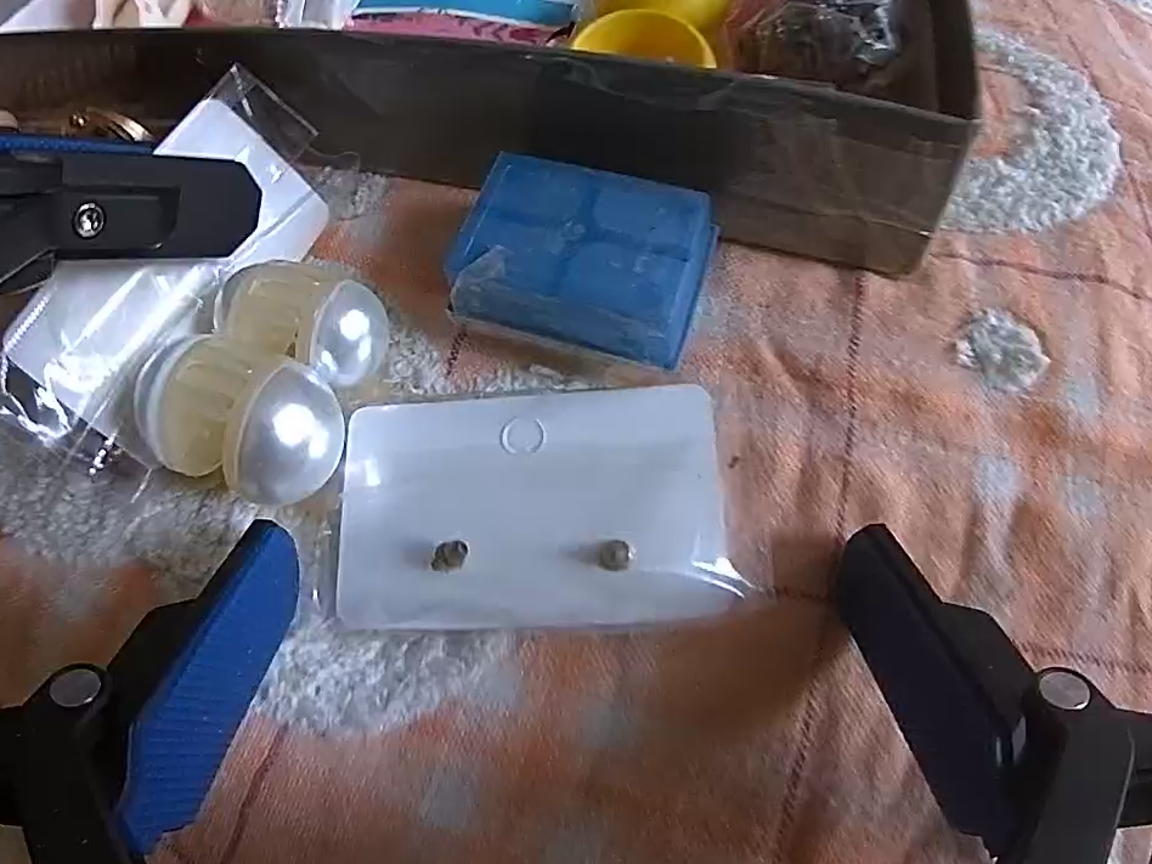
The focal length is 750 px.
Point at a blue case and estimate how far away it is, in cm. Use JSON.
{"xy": [582, 270], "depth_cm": 12.5}
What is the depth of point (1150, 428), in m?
0.11
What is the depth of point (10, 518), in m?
0.12
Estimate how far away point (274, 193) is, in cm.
15.1
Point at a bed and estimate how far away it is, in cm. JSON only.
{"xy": [1123, 385], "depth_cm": 11.8}
